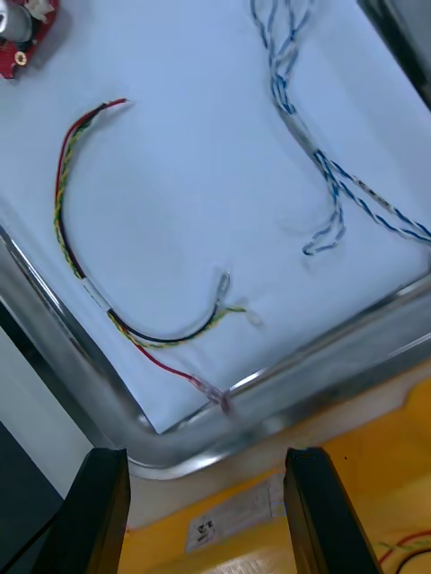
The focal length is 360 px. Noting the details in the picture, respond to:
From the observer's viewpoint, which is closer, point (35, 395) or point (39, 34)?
point (39, 34)

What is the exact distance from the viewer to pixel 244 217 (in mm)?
183

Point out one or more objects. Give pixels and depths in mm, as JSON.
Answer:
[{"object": "yellow bin", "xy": [377, 466], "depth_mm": 156}, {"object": "metal tray", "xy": [100, 395], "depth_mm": 205}]

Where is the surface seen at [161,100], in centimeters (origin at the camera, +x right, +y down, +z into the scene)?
(-2.3, -9.3, 17.6)

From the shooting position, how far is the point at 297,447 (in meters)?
0.21

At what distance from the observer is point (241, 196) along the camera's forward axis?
0.592ft

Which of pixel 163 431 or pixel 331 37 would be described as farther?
pixel 163 431

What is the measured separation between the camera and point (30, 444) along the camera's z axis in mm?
252

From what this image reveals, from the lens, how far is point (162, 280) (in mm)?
198

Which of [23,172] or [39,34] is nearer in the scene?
[39,34]

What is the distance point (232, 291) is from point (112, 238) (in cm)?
7.2

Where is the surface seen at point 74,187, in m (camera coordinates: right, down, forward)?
(-0.074, -0.055, 0.194)

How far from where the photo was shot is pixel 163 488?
236 mm

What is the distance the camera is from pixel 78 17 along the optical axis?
0.17 meters

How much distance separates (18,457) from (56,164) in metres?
0.21

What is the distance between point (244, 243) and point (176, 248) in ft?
0.12

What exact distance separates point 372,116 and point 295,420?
14.8 cm

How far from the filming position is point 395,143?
0.535 ft
